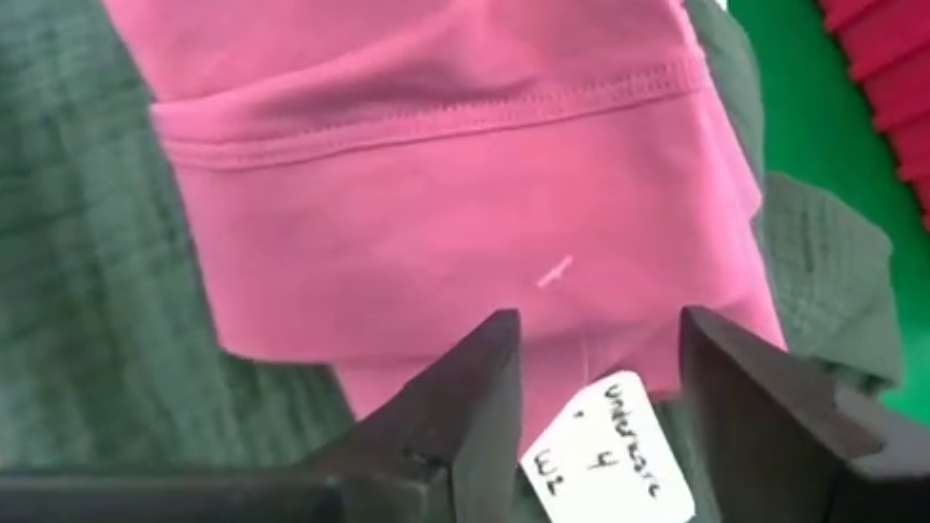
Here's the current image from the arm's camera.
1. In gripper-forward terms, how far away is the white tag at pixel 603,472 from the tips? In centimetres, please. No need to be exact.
About 3 centimetres along the axis.
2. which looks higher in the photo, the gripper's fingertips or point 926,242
In the photo, point 926,242 appears higher than the gripper's fingertips.
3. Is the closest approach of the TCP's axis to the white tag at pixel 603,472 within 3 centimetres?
No.
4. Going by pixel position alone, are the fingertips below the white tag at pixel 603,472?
No.
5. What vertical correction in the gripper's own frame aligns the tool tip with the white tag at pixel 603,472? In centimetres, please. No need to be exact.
Move 6 centimetres down.
